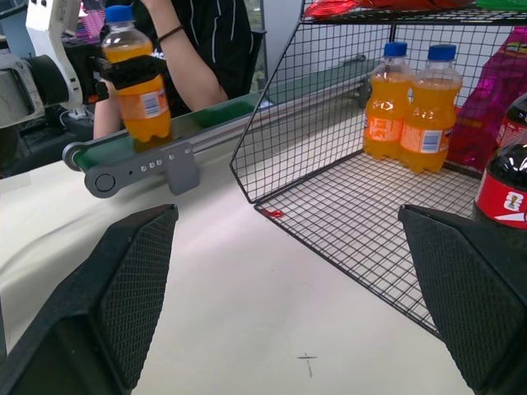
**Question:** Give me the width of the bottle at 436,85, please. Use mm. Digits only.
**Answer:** 53

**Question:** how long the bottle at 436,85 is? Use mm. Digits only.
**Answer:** 158

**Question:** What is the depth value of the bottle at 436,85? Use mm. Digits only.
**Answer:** 385

